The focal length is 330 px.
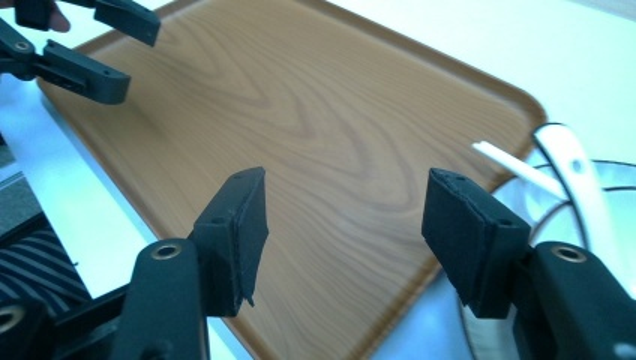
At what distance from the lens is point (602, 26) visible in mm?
311

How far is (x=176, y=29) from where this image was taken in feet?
1.121

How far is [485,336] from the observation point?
0.146 m

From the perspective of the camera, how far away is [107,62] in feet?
1.035

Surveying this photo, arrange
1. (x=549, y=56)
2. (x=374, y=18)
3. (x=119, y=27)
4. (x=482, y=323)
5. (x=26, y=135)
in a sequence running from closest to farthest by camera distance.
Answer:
(x=482, y=323), (x=119, y=27), (x=26, y=135), (x=549, y=56), (x=374, y=18)

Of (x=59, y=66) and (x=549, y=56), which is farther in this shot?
(x=549, y=56)

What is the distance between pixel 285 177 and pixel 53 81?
15.1 centimetres

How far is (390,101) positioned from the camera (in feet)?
0.868

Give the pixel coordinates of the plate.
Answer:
(549, 206)

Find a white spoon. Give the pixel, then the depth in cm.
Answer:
(581, 180), 12.7 cm

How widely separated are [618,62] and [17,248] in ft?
1.903

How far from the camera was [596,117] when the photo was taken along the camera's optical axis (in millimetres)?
249

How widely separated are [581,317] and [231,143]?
0.231m

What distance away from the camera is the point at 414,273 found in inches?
7.28

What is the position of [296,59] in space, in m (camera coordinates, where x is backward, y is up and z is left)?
(-0.303, 0.114, 0.019)

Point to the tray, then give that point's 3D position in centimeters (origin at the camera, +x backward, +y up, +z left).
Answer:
(315, 113), at (-26.3, 5.5, 0.1)

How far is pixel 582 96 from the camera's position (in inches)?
10.32

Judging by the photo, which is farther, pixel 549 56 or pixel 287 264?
pixel 549 56

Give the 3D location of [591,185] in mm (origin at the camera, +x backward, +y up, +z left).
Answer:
(-128, -2, -109)

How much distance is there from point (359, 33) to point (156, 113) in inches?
7.98
